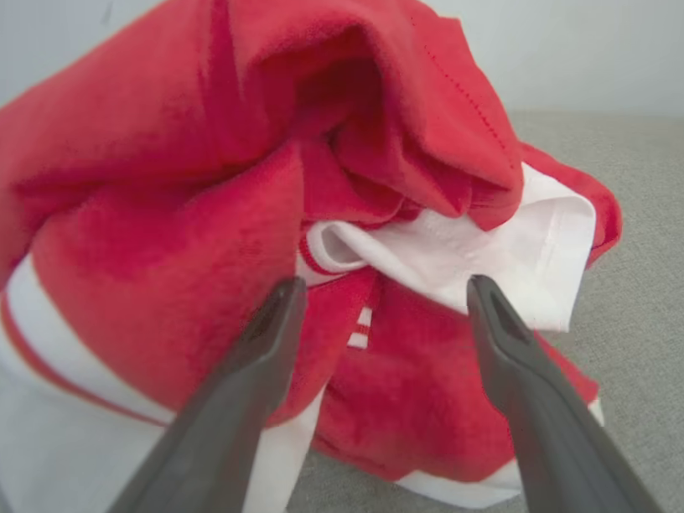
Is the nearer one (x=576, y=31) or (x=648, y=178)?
(x=648, y=178)

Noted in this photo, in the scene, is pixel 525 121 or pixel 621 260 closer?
pixel 621 260

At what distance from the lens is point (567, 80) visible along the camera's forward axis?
0.494 meters

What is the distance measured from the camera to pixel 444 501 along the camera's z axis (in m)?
0.122

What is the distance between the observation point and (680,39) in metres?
0.469

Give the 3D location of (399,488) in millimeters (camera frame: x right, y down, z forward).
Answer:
(18, 75, 126)

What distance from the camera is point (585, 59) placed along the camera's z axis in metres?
0.477

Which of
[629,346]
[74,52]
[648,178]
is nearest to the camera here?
[629,346]

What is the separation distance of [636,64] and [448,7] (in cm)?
28.5

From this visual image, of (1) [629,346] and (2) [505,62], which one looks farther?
(2) [505,62]

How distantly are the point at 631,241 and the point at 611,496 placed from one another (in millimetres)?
209

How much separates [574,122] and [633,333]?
0.724 feet

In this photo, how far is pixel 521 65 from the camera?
1.555ft

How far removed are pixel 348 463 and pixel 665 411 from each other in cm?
13.0

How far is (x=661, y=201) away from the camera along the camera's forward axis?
247 millimetres

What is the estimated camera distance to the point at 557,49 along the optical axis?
46.2cm

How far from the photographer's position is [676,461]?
13.0 cm

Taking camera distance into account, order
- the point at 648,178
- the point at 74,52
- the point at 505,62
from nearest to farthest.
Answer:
the point at 648,178 < the point at 74,52 < the point at 505,62

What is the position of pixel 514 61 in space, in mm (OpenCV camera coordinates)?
(204, -233, 468)

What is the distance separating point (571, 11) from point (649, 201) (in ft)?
1.018

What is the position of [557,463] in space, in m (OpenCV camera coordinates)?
(0.034, 0.033, 0.059)

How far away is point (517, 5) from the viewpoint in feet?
1.390

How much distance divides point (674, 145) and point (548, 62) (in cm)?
21.3
